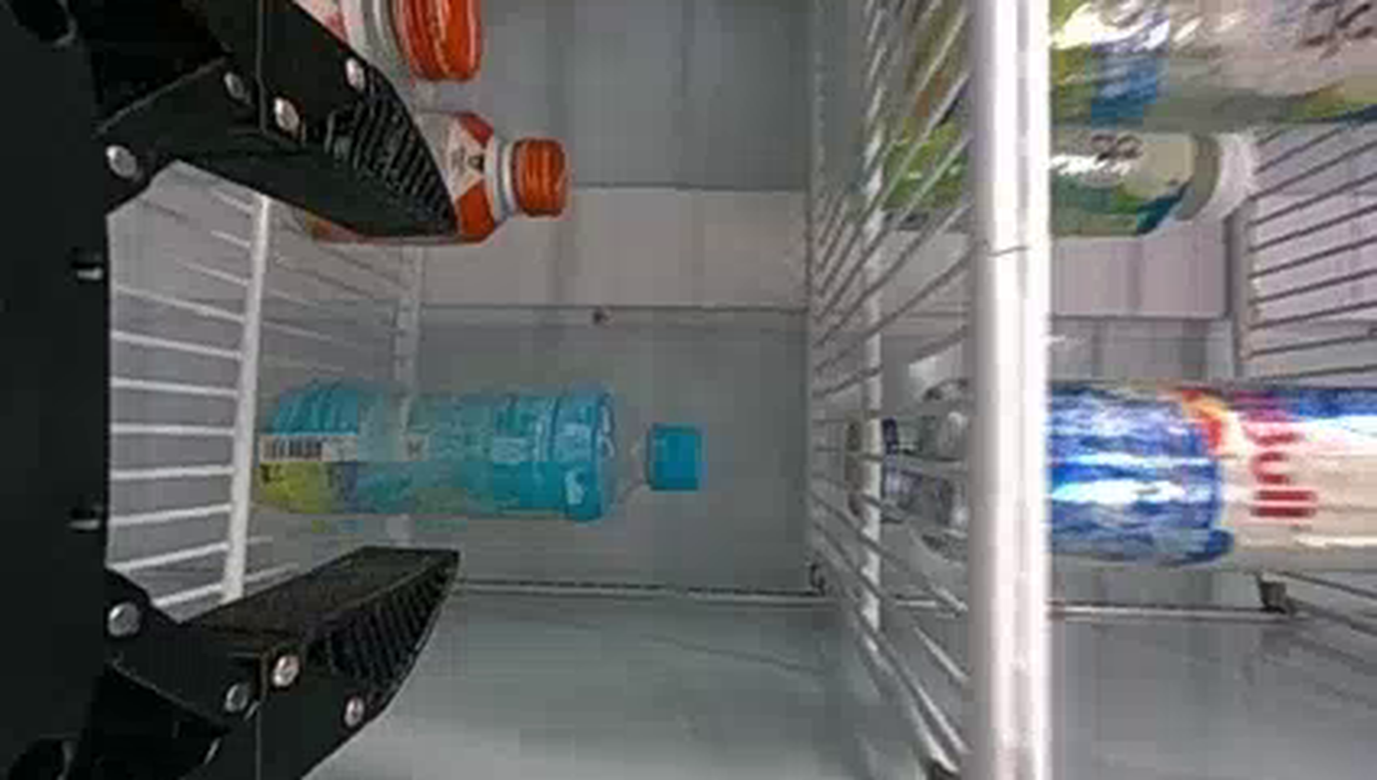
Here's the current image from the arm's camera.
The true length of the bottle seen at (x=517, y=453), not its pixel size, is twenty centimetres.
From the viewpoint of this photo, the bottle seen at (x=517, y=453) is thirty-one centimetres away.
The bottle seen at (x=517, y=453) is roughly five centimetres across.
